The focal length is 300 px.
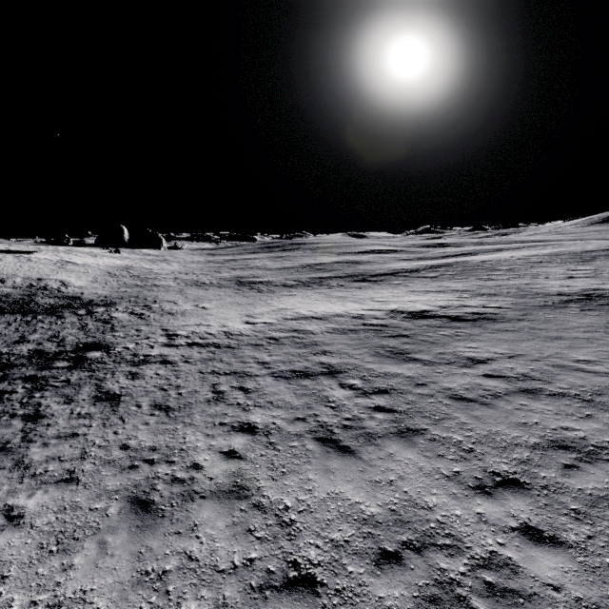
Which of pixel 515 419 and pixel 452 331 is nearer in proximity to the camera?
pixel 515 419

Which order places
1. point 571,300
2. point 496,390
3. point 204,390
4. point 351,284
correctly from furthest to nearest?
point 351,284 > point 571,300 > point 204,390 > point 496,390

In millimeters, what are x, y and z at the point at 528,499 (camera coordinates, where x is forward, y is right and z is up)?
(5305, 3904, -3390)

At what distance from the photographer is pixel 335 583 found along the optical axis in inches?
169

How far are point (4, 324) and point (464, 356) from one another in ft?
102

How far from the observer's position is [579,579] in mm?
4047

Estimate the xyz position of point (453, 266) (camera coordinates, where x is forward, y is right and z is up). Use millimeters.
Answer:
(33438, 16353, 4127)

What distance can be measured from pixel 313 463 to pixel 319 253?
69395 mm

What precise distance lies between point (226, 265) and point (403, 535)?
56471mm

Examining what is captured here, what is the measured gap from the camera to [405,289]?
26.5 meters

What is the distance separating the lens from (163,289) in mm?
33938

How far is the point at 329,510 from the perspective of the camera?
17.9 feet

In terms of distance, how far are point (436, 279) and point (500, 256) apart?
15457mm

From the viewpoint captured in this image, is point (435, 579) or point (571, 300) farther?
point (571, 300)

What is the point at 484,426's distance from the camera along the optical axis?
7.33m

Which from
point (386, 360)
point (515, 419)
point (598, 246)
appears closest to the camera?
point (515, 419)

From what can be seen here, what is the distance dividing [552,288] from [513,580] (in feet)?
68.4

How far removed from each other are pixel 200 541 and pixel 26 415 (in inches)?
356

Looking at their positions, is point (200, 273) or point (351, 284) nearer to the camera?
point (351, 284)

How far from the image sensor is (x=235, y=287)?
3416 cm

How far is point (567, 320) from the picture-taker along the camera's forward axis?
13898mm

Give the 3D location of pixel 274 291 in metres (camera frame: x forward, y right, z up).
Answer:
(31.61, -3.11, 1.33)

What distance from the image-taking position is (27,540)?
545cm
